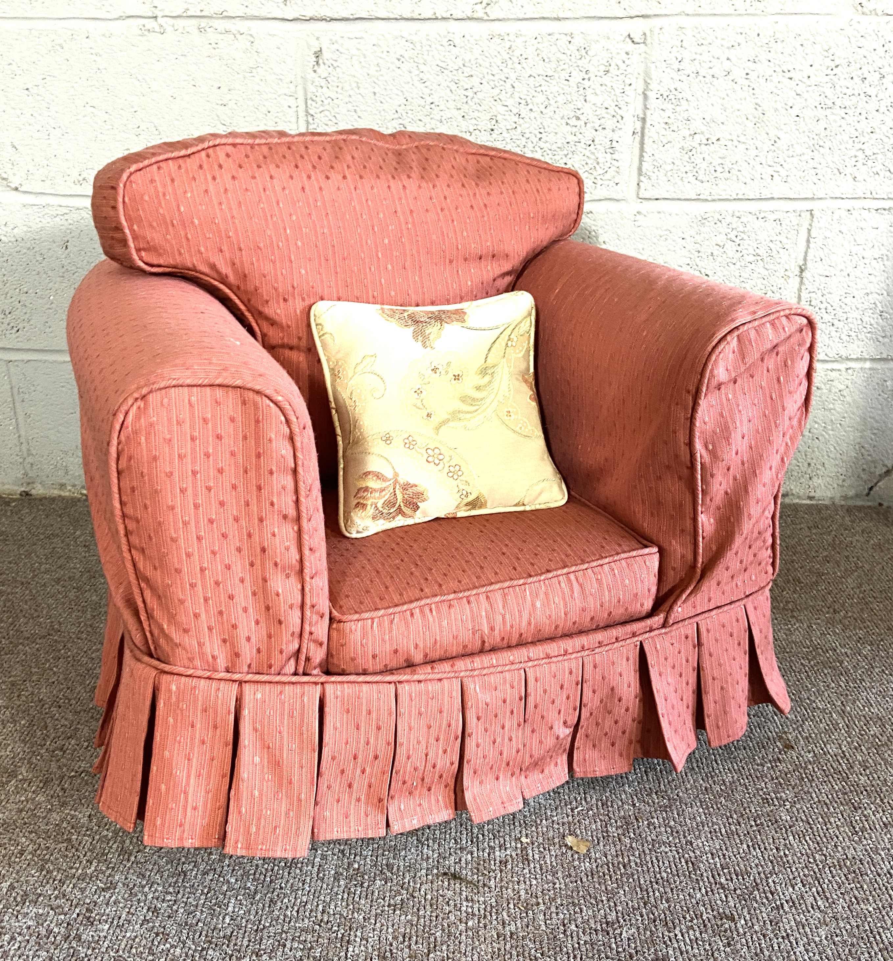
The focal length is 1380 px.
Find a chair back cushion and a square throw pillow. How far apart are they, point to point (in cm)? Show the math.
Chair back cushion: at (331, 226), depth ≈ 150.8 cm
Square throw pillow: at (434, 411), depth ≈ 145.1 cm
Gap across the image ≈ 23.5 cm
Depth gap = 150.8 − 145.1 = 5.7 cm
Total distance = √(gap across the image² + depth gap²) = √(23.5² + 5.7²) = 24.2 cm
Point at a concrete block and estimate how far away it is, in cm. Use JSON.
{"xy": [489, 89], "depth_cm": 182.8}
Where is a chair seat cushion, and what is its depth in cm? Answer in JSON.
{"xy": [479, 583], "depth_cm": 133.0}
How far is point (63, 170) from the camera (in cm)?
186.5
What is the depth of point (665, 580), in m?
1.402
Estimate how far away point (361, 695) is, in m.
1.297
